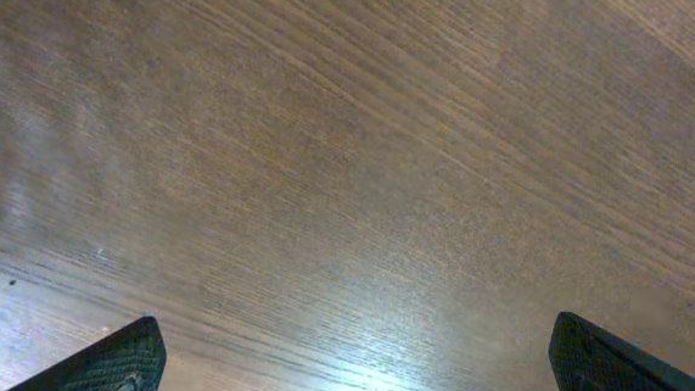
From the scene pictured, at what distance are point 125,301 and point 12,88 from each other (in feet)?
0.393

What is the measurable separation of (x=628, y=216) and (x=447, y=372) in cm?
14.7

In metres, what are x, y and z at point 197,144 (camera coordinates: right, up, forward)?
(-0.076, 0.026, 0.203)

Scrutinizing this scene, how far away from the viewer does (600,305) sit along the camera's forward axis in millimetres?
245

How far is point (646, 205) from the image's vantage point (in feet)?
0.748

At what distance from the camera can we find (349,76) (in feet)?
0.652

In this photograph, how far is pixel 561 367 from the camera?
0.293 ft

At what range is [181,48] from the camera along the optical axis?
0.625 feet

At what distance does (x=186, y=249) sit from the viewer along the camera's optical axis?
21.7cm

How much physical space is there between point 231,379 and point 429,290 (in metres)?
0.131

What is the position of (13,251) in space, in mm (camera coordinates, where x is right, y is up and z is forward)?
(-175, -30, 212)

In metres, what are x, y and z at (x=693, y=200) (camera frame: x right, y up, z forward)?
(0.209, -0.003, 0.229)

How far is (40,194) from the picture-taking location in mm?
205

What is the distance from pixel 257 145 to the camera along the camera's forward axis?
0.672ft

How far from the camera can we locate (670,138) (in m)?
0.218

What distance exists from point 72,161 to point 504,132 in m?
0.224

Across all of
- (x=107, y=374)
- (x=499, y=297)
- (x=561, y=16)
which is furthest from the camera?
(x=499, y=297)

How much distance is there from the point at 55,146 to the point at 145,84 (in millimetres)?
56

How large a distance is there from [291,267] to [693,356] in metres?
0.281

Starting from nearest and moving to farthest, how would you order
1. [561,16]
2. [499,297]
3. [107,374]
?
1. [107,374]
2. [561,16]
3. [499,297]

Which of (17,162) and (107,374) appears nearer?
(107,374)

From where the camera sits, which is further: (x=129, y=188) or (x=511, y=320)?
(x=511, y=320)
